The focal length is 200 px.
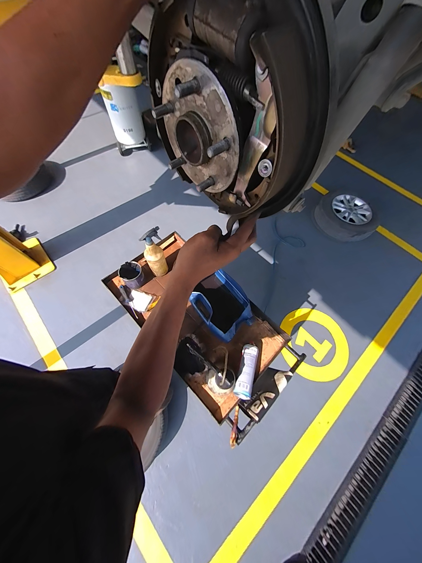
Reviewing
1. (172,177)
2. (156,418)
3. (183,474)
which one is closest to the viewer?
(156,418)

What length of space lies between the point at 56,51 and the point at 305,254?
2.13m

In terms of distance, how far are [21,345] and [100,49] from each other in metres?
2.28

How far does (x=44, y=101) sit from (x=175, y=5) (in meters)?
0.18

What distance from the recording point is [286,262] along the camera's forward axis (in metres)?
2.02

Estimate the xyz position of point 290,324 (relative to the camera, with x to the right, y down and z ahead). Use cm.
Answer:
(69.7, 38.0, 175.2)

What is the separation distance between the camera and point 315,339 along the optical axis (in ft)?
5.60

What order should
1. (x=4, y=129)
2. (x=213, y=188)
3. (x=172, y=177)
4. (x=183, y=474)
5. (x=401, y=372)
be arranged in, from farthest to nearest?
(x=172, y=177) > (x=401, y=372) > (x=183, y=474) > (x=213, y=188) > (x=4, y=129)

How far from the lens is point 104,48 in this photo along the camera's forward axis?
0.20 m

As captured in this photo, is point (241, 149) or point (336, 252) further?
point (336, 252)

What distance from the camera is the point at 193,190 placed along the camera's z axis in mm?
2350

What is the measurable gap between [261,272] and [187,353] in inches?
55.19

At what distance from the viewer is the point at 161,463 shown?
4.441 feet

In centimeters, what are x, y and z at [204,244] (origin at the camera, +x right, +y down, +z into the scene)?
(-0.9, -5.3, 28.3)

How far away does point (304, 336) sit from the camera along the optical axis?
1.73 metres

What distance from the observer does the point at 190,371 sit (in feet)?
2.68

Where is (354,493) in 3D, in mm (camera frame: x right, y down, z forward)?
(941, 1391, 1305)

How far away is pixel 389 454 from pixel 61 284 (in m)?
2.93

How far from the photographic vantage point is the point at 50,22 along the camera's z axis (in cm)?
17.3

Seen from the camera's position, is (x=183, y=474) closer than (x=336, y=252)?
Yes

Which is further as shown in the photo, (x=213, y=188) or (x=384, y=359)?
(x=384, y=359)

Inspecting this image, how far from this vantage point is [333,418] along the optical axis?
4.830ft

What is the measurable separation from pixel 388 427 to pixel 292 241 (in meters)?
1.69
